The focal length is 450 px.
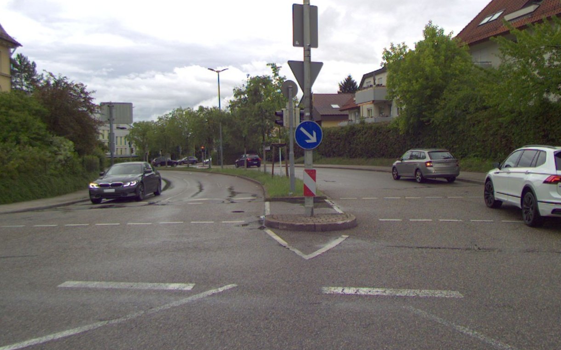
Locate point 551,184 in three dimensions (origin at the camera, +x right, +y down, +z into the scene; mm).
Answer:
(5140, 159, 8787)

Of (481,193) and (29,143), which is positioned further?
(29,143)

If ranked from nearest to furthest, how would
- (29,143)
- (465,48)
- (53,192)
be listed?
1. (53,192)
2. (29,143)
3. (465,48)

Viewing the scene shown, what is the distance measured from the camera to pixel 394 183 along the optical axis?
17440 mm

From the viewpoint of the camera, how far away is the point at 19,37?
3509 centimetres

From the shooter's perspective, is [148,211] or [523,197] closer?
[523,197]

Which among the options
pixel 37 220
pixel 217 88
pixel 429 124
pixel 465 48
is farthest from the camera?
pixel 217 88

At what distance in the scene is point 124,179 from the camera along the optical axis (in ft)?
52.3

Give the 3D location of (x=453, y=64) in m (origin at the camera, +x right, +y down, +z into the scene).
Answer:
(11.05, -6.81, 28.92)

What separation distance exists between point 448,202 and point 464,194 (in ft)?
7.23

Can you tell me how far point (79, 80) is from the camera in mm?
25386

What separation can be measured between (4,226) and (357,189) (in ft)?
33.9

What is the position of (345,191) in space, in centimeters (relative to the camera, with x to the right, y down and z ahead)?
(211, 50, 1490)

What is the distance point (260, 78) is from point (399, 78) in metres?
10.2

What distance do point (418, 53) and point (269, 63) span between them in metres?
13.3

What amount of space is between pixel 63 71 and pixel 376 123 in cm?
2302

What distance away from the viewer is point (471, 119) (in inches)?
998

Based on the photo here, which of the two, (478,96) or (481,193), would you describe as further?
(478,96)

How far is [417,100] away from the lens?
2994 centimetres

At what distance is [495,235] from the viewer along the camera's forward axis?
8.22 metres

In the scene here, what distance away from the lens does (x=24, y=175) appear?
1744 cm

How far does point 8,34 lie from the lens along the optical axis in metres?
34.1

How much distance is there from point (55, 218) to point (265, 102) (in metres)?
13.1
